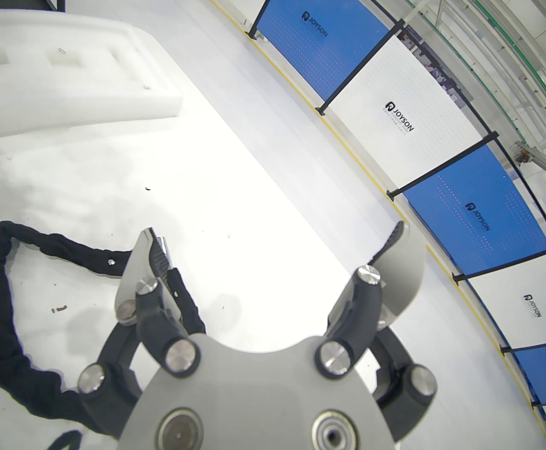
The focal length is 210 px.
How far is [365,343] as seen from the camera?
6.5 cm

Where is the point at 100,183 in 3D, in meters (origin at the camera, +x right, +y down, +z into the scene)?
(-0.204, -0.047, 0.258)

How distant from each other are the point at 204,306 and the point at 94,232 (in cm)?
15.4

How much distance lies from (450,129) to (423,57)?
2.754 ft

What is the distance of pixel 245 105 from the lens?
5.920 ft

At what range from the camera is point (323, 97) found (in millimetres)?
2566

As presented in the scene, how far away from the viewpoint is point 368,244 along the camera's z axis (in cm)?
180.4

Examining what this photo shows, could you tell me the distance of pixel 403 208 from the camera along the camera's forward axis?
104.00 inches

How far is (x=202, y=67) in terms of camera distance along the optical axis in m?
1.747

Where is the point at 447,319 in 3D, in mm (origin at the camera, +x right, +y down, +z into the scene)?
(1971, 1047, 1991)

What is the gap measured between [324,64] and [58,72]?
2.931 meters

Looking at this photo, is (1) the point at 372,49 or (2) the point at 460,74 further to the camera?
(2) the point at 460,74

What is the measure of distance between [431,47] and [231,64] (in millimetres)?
3225

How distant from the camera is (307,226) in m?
0.443

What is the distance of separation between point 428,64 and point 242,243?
3.067 metres

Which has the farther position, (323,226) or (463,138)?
(463,138)

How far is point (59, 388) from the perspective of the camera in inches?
6.10

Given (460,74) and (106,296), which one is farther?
(460,74)

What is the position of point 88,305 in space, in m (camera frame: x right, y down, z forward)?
(-0.173, 0.085, 0.201)

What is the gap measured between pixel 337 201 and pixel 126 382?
193.9 cm

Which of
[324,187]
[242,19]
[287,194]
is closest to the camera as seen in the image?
[287,194]

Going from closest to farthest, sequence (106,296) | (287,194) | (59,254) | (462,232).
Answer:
1. (59,254)
2. (106,296)
3. (287,194)
4. (462,232)

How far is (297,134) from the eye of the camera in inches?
80.15
